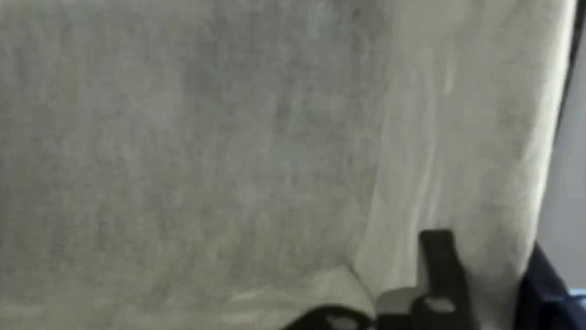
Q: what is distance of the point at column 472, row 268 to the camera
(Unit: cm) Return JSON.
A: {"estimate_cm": 14.1}
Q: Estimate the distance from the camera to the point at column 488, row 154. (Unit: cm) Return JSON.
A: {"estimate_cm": 13.2}
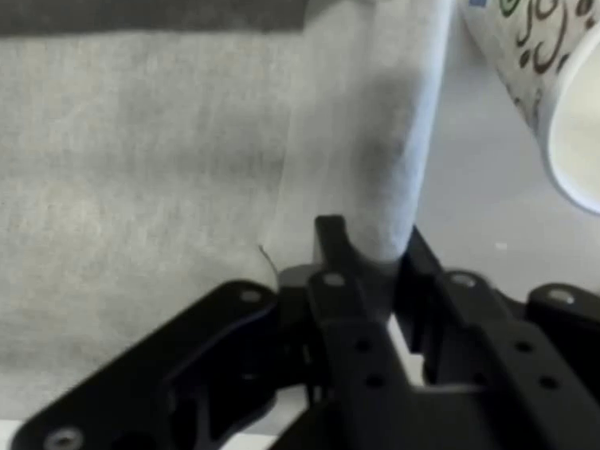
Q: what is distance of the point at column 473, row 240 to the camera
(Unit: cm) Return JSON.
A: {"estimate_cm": 35.6}
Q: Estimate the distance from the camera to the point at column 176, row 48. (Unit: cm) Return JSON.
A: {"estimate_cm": 19.8}
